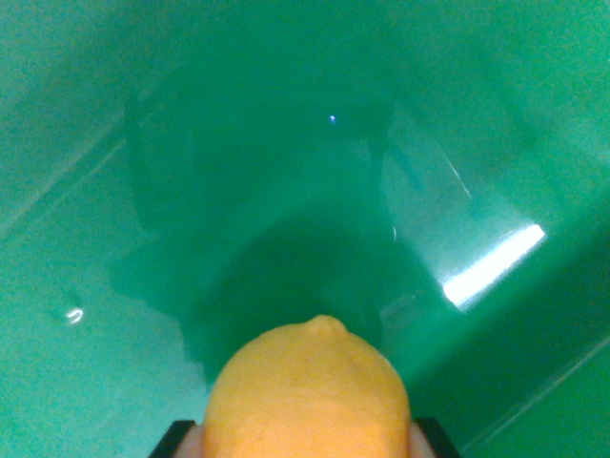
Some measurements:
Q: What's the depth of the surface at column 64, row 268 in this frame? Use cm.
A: 16.3 centimetres
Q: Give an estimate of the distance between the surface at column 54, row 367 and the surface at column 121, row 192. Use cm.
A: 5.5 centimetres
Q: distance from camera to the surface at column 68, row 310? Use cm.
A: 16.6 centimetres
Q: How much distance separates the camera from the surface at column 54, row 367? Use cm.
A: 16.9 centimetres
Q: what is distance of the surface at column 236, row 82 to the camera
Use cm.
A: 15.8 centimetres
